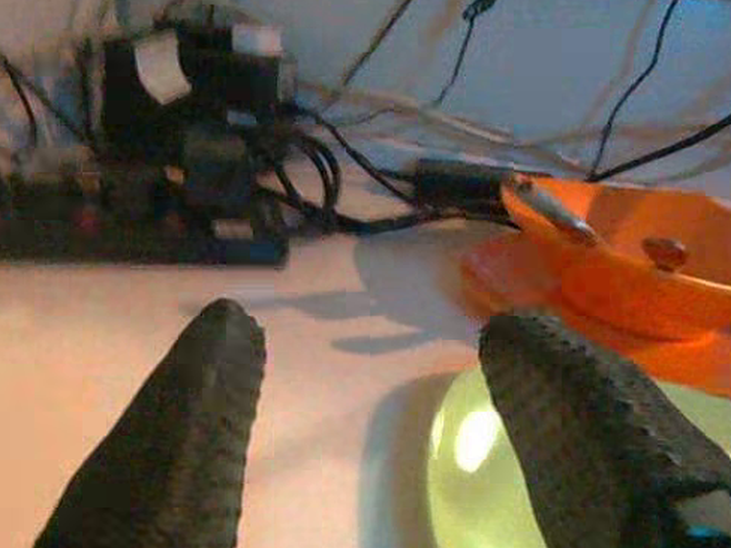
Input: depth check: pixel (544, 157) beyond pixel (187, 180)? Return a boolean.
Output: true
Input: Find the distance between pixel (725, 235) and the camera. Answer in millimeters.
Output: 419 mm
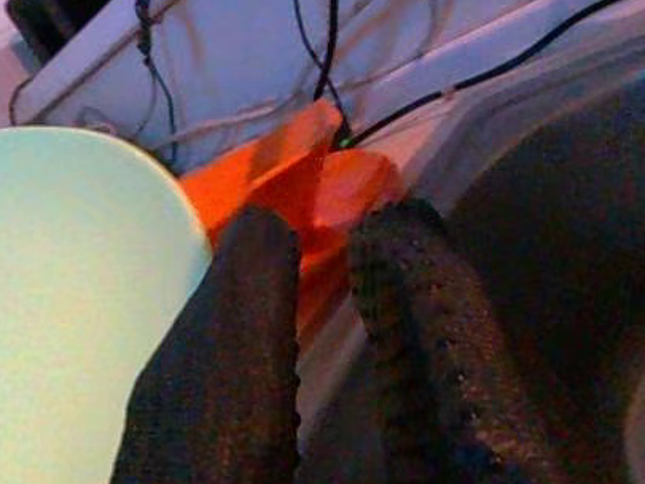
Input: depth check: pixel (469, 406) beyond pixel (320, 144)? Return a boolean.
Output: false
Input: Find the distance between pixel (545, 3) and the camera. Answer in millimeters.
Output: 434 mm
